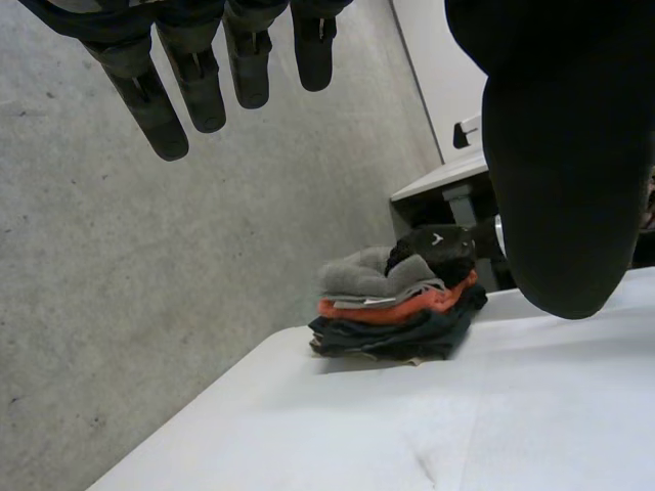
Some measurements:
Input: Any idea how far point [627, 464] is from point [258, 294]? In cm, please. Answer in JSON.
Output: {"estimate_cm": 78.3}
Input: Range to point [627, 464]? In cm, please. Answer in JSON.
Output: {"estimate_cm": 30.8}
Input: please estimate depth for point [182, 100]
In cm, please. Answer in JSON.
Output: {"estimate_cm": 90.7}
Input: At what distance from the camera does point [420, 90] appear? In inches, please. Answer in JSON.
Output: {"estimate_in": 103.3}
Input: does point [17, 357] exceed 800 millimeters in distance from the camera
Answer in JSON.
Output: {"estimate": false}
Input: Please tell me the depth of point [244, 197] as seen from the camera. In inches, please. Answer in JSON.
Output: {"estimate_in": 39.9}
